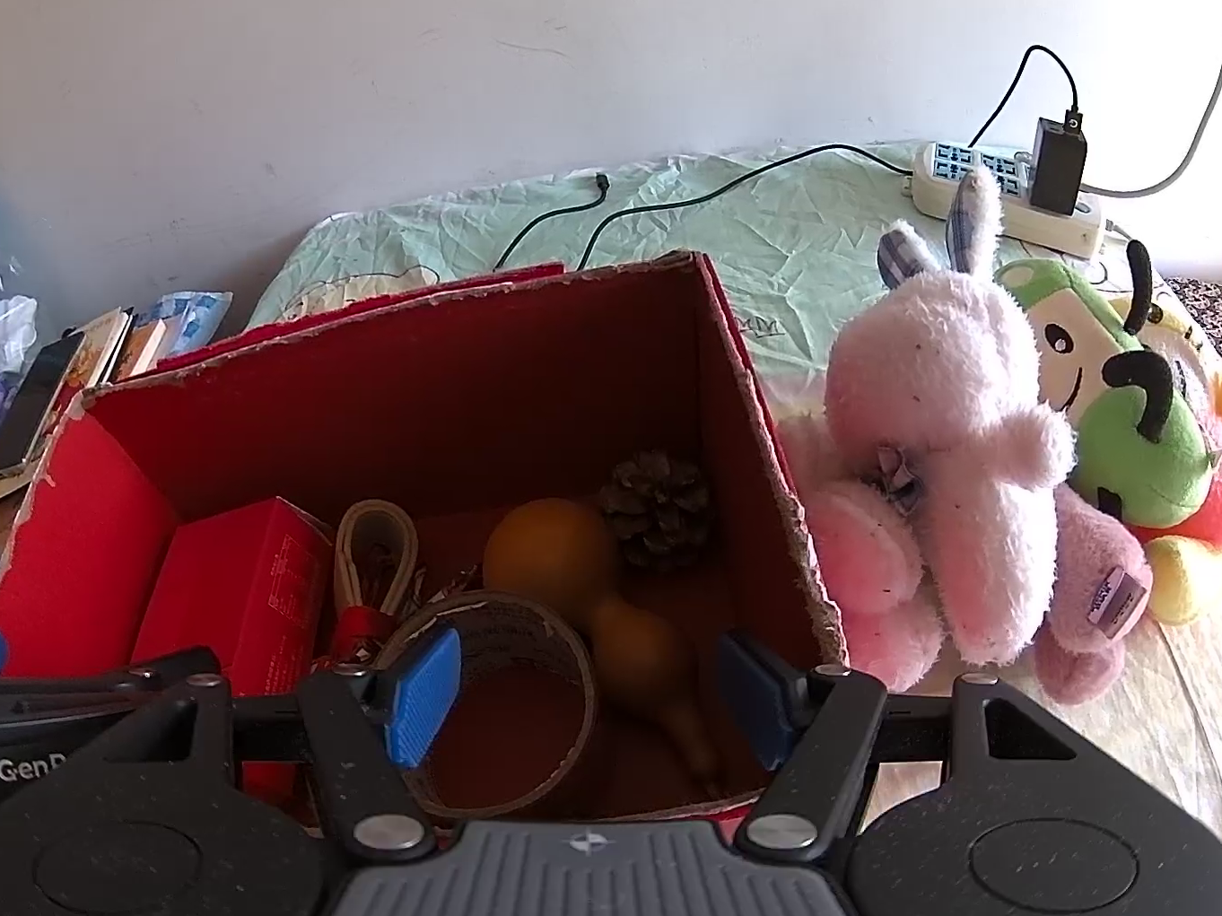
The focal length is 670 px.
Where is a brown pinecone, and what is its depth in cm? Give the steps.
Position in the image: (653, 502)
Opposite edges: (634, 456), (688, 565)
Size in the image = √((688 − 634)² + (565 − 456)²) = 122 px
Actual size ≈ 5.3 cm
Distance from the camera = focal length × actual size / size in the image = 670 × 5.3 / 122 = 29.1 cm
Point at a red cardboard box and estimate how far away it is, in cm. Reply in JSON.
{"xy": [458, 405], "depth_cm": 28.3}
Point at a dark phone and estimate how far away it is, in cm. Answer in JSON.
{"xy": [40, 385], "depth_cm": 46.9}
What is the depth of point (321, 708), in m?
0.077
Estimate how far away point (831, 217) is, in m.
0.473
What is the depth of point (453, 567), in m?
0.318
